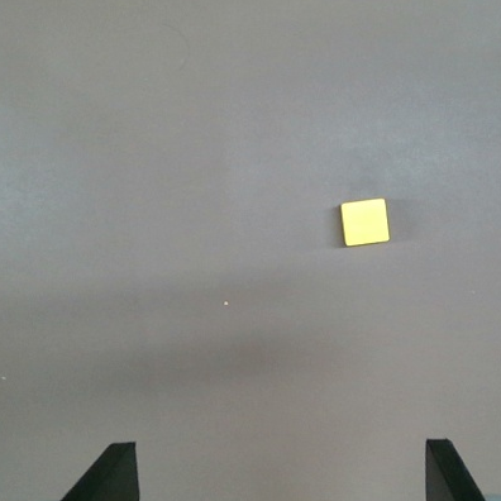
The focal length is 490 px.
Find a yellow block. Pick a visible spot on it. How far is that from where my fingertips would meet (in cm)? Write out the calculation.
Where the fingertips would meet: pixel (282, 449), depth ≈ 16.4 cm
Yellow block: pixel (364, 222), depth ≈ 57.0 cm
Forward = object depth − fingertip depth = 57.0 − 16.4 = 40.6 cm
Right of the fingertips ≈ 6.9 cm
Down from the fingertips ≈ -11.7 cm
Distance = √(forward² + right² + down²) = √(40.6² + 6.9² + (-11.7)²) = 42.8 cm
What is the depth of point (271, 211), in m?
0.606
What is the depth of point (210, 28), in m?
0.576
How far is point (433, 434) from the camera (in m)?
0.641
